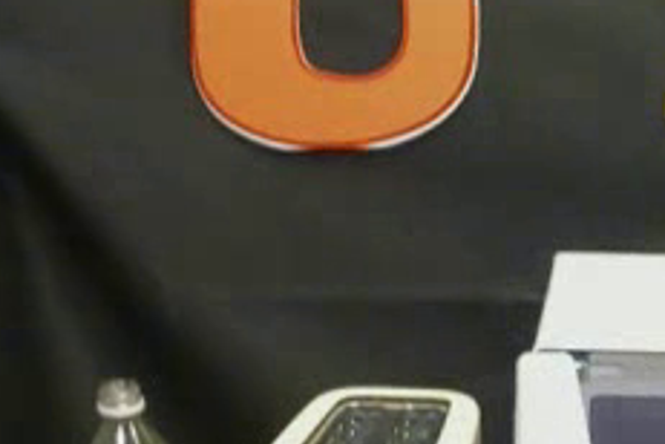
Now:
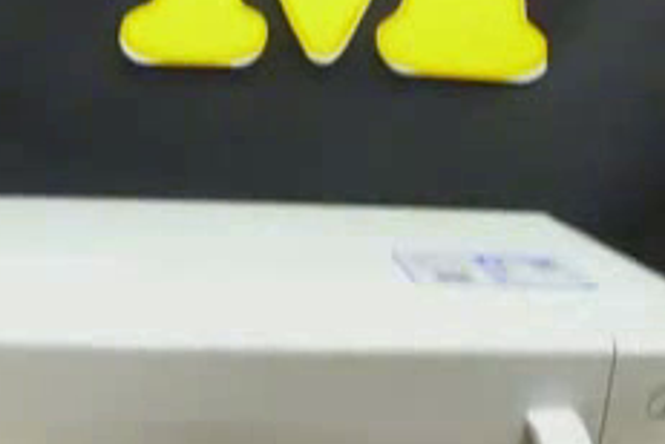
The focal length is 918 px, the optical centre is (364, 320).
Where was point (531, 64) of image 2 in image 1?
out of view
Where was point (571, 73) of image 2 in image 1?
out of view
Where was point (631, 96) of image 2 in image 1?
out of view
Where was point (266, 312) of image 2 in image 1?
out of view
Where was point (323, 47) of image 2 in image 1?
out of view
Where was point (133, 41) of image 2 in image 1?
out of view
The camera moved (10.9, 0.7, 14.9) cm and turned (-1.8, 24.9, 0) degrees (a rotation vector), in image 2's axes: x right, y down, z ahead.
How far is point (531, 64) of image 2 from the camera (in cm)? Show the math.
Match in image 1: out of view, so can't triangulate
Depth by eye ≈ 72.4 cm
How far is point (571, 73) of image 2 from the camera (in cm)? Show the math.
Match in image 1: out of view, so can't triangulate
Depth by eye ≈ 72.6 cm
